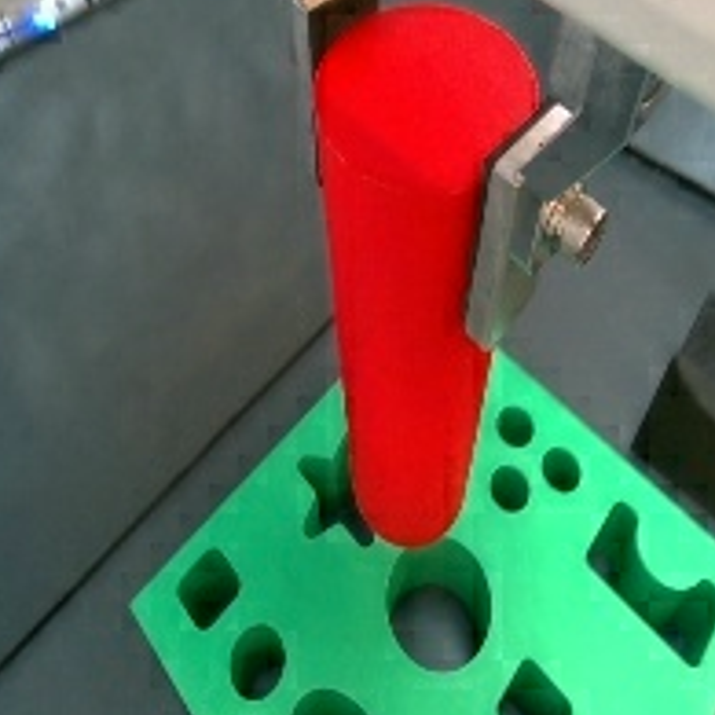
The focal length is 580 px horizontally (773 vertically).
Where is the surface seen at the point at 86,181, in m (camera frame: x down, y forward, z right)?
(-0.080, 0.348, -0.164)

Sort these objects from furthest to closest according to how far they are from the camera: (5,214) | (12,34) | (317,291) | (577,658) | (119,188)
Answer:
(12,34) > (317,291) > (119,188) > (5,214) > (577,658)

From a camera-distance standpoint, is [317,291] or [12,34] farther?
[12,34]

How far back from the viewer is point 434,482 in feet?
0.635

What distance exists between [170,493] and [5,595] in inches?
3.84

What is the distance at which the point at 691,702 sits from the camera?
0.857 ft

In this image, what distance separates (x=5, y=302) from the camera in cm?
32.6

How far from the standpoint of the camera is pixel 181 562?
0.303 m

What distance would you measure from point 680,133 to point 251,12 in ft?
1.250

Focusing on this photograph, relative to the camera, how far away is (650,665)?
269mm

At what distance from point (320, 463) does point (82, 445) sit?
0.144 metres

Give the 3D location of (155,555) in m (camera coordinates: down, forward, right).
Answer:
(0.092, 0.359, -0.124)

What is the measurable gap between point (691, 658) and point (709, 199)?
1.103 ft

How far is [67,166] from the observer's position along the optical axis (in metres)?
0.343

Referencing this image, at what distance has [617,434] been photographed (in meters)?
0.388

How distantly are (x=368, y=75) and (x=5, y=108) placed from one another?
0.958ft

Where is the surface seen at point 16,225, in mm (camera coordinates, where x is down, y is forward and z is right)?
(-57, 329, -194)

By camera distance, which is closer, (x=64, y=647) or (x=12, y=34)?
(x=64, y=647)

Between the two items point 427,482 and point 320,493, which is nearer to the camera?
point 427,482

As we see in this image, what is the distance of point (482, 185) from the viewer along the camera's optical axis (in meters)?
0.118

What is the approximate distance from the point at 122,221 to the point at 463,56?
286mm

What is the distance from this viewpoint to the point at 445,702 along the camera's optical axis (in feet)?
0.872

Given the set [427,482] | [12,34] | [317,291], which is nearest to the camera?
[427,482]
